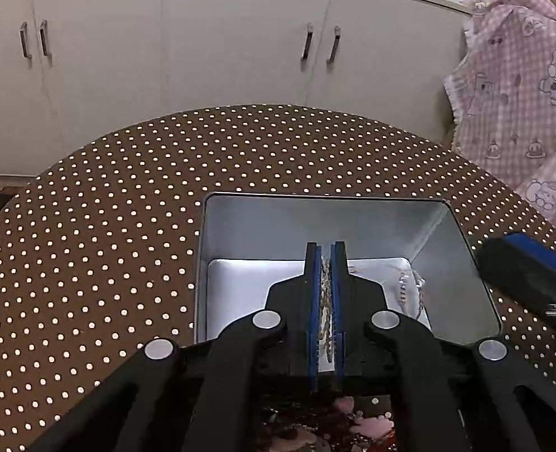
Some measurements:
What distance is there between pixel column 230, row 233 and pixel column 359, row 372, in mm? Leave out the unit. 139
What distance is pixel column 356, row 238 from the camera at, in mm? Leave out the unit. 206
is pixel column 230, row 48 behind pixel column 114, row 323 depth-wise
True or false? true
Would you say pixel column 359, row 372 sits under 30 mm away from the camera? True or false? false
distance from camera to pixel column 273, row 445, in mm? Leave out the unit. 147
How far from the camera would you say pixel column 230, row 233 is, in mm? Leave out the unit. 199
the depth at pixel column 429, row 256, in mm? Leave out the unit. 202
